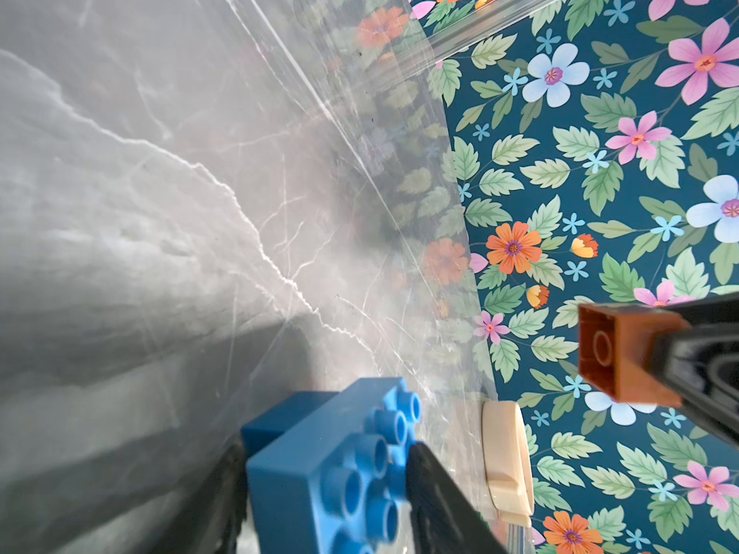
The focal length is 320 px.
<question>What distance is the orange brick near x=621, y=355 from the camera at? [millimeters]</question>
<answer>135</answer>
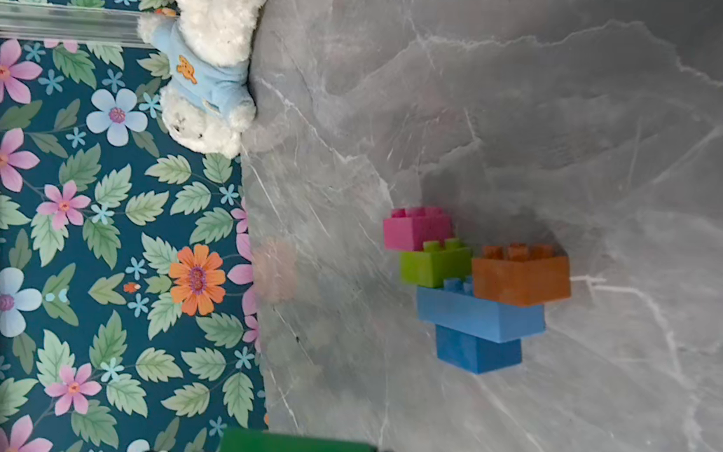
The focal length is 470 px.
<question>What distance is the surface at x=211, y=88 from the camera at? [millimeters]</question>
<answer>598</answer>
